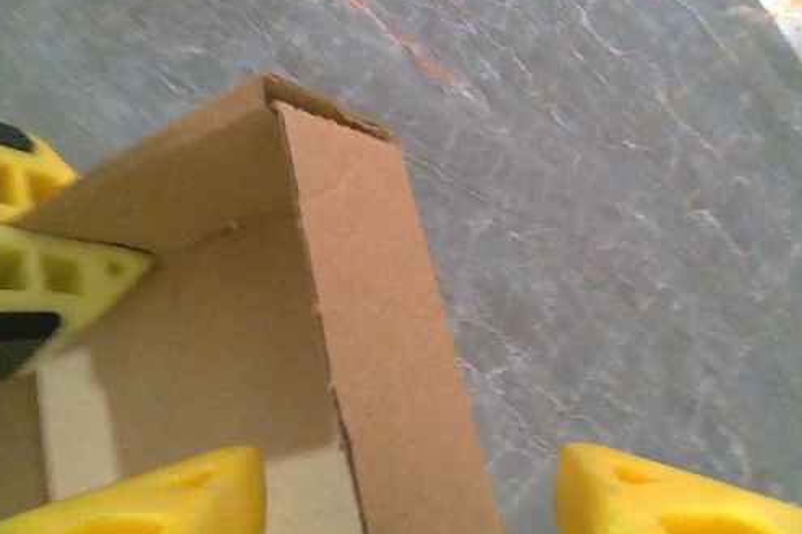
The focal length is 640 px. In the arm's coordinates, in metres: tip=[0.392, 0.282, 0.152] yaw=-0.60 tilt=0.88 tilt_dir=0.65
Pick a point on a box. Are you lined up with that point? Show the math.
Box: at (284, 330)
Where the gripper would land if it went straight down: (401, 474)
Error right in the image: about -0.011 m
Error up in the image: about 0.032 m
Image right, in the arm's axes = (cos(yaw), sin(yaw)) = (cos(-0.60), sin(-0.60)) = (0.825, -0.565)
Image up, in the arm's axes = (-sin(yaw), cos(yaw)) = (0.565, 0.825)
Move = error right * image right + error up * image up = -0.011 * (0.825, -0.565) + 0.032 * (0.565, 0.825) = (0.009, 0.033) m
Target = tip + move = (0.392, 0.282) + (0.009, 0.033) = (0.401, 0.315) m
Distance to move = sqrt(0.009^2 + 0.033^2) = 0.034 m
Lined up (within 0.02 m)? 0.034 >= 0.02, so no
